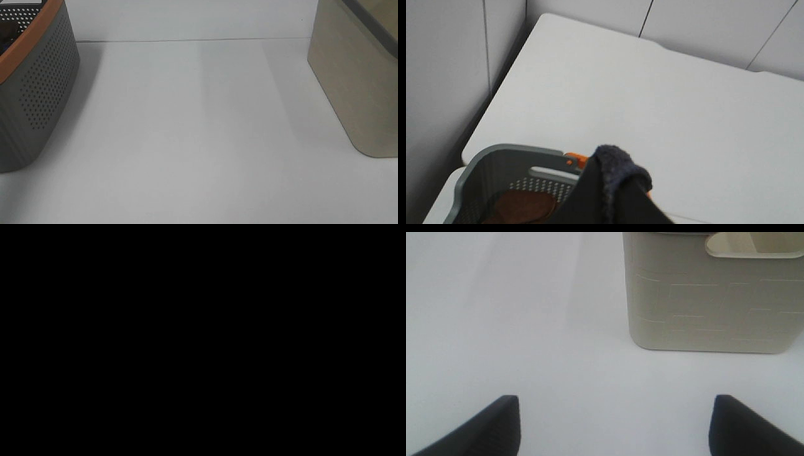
gap fingertips the beige basket @ <720, 305> = 26.5 centimeters
